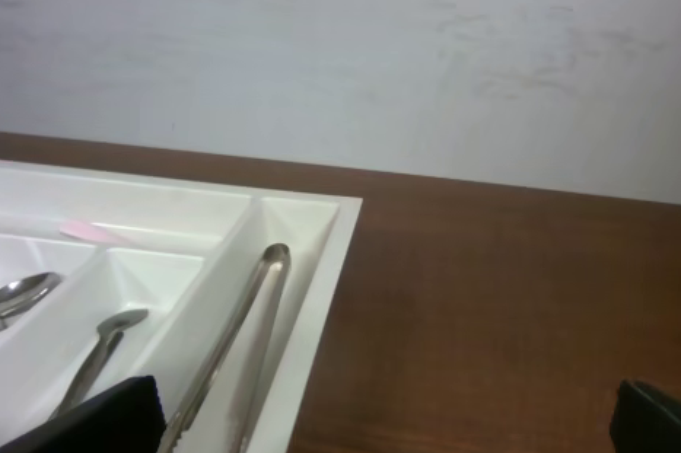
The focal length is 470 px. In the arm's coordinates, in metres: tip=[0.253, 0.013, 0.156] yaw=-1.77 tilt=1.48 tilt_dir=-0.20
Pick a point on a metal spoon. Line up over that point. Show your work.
Metal spoon: pixel (113, 327)
Going straight down, the gripper lands: below the picture
Gap right in the picture ≈ -0.187 m
Gap up in the picture ≈ 0.195 m
Picture right, in the arm's axes = (cos(yaw), sin(yaw)) = (cos(-1.77), sin(-1.77)) = (-0.198, -0.980)
Picture up, in the arm's axes = (-sin(yaw), cos(yaw)) = (0.980, -0.198)
Move = gap right × picture right + gap up × picture up = -0.187 × (-0.198, -0.980) + 0.195 × (0.980, -0.198) = (0.228, 0.145) m
Target = tip + move = (0.253, 0.013) + (0.228, 0.145) = (0.481, 0.158) m
Distance to move = √(0.228² + 0.145²) = 0.270 m
Lined up to begin with (within 0.02 m)? 0.270 ≥ 0.02, so no
